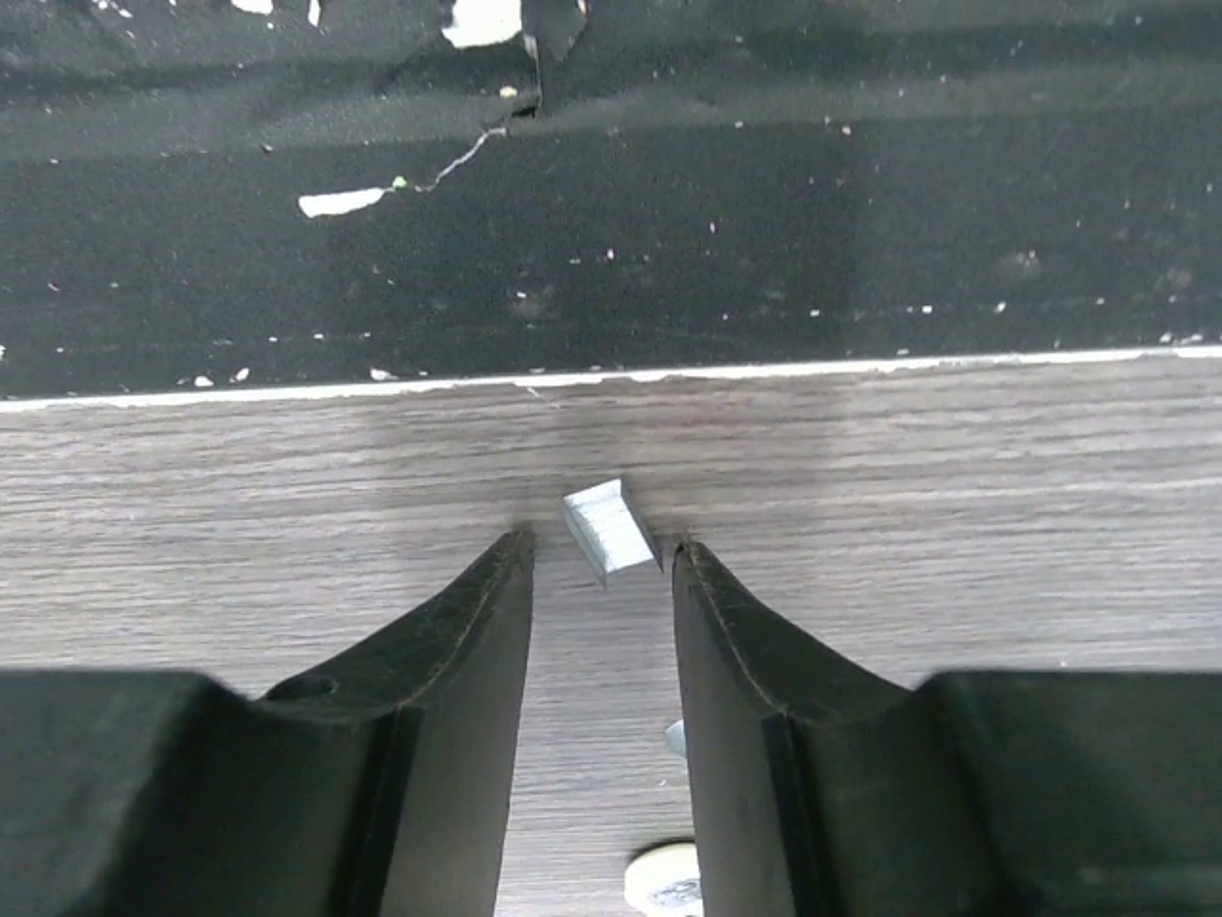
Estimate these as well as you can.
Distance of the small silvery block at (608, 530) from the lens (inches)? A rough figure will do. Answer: ~6 in.
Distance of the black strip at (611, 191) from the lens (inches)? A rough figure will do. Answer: ~4 in.
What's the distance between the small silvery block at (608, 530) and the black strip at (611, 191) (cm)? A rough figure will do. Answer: ~7 cm.
